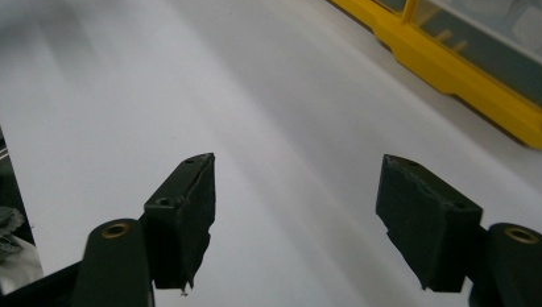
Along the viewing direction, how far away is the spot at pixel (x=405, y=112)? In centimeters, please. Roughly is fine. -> I'd estimate 22 centimeters.
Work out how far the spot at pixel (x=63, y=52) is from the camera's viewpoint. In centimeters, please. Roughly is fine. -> Close to 32 centimeters.
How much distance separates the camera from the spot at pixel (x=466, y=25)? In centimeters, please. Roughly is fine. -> Depth: 19 centimeters.
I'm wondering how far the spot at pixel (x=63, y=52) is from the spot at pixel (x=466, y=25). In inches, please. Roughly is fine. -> 15 inches
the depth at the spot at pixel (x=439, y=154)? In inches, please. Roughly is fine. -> Roughly 8 inches from the viewpoint.
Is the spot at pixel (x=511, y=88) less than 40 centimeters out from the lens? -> yep
